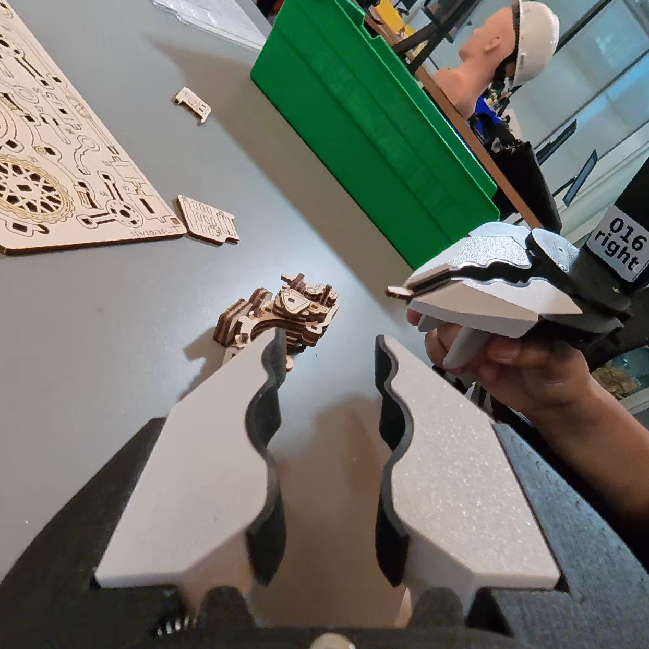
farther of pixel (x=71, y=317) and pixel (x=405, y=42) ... pixel (x=405, y=42)
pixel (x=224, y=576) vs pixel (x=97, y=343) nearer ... pixel (x=224, y=576)
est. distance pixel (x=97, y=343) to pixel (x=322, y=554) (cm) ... 12
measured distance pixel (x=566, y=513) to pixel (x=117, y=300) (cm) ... 17
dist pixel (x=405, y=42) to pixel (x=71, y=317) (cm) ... 312
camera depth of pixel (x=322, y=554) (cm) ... 16
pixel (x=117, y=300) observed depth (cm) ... 17
